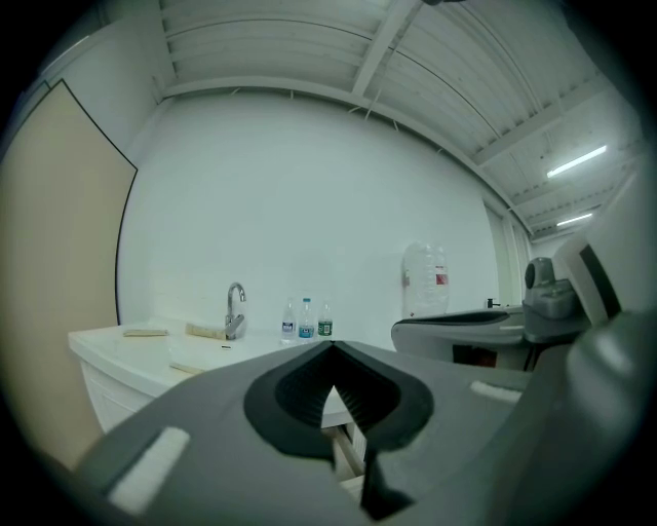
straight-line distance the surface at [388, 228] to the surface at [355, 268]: 37.8 centimeters
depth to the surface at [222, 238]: 71.2 centimeters
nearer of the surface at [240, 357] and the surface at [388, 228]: the surface at [240, 357]
